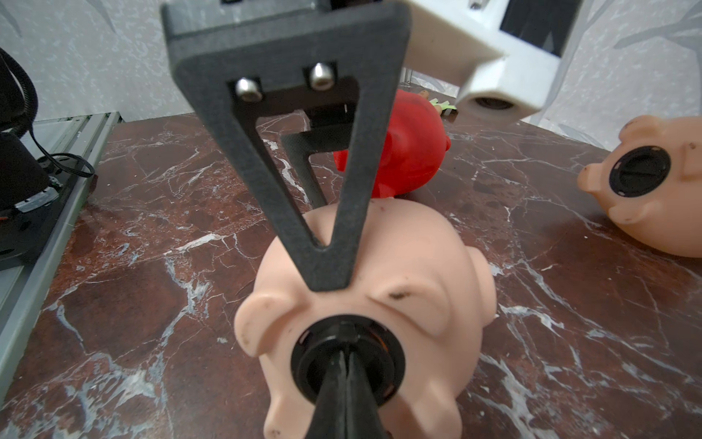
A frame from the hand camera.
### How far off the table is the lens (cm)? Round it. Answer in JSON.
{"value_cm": 17}

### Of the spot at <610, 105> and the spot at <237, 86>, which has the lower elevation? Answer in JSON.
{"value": "spot at <610, 105>"}

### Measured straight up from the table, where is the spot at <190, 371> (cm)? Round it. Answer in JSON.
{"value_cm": 0}

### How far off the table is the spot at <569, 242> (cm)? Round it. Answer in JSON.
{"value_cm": 0}

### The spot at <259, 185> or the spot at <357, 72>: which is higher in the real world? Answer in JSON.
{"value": "spot at <357, 72>"}

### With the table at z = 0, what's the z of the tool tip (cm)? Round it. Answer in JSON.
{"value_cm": 7}

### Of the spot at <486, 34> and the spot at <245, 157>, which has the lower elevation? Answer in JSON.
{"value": "spot at <245, 157>"}

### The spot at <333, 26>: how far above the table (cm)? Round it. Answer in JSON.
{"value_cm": 16}

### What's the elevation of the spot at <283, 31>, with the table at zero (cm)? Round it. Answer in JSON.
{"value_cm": 16}

